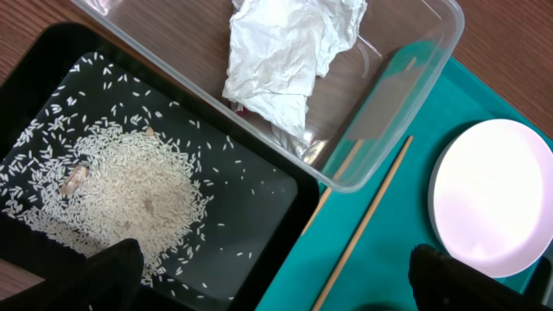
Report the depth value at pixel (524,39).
36.3 centimeters.

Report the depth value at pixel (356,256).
31.3 centimeters.

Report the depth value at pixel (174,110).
27.2 centimeters.

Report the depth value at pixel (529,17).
36.3 centimeters.

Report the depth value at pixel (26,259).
22.8 centimeters.

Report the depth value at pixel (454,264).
7.5 centimeters.

